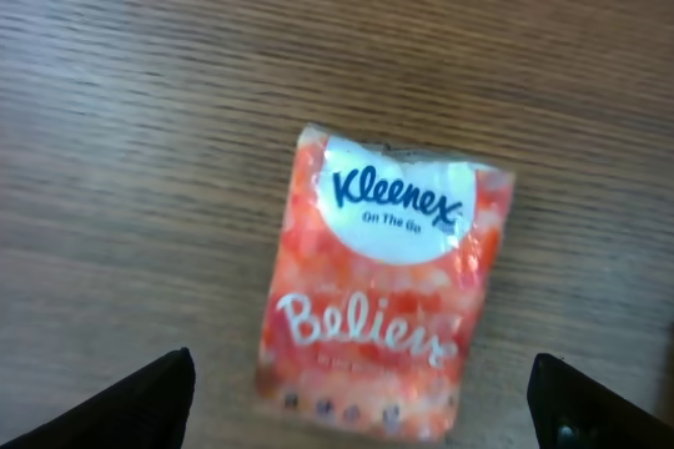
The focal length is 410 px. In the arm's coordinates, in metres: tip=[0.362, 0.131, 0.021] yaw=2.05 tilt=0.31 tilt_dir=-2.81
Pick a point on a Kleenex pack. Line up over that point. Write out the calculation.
Kleenex pack: at (383, 281)
Where the gripper would land: (359, 366)
Gap right in the image ≈ 0.005 m
Gap up in the image ≈ 0.021 m
Image right, in the arm's axes = (cos(yaw), sin(yaw)) = (cos(2.05), sin(2.05)) = (-0.461, 0.887)
Image up, in the arm's axes = (-sin(yaw), cos(yaw)) = (-0.887, -0.461)
Move = gap right · image right + gap up · image up = 0.005 · (-0.461, 0.887) + 0.021 · (-0.887, -0.461) = (-0.021, -0.005) m
Target = tip + move = (0.362, 0.131) + (-0.021, -0.005) = (0.341, 0.126) m
Length of the move = √((-0.021)² + (-0.005)²) = 0.022 m
Lined up already (within 0.02 m)? 0.022 ≥ 0.02, so no
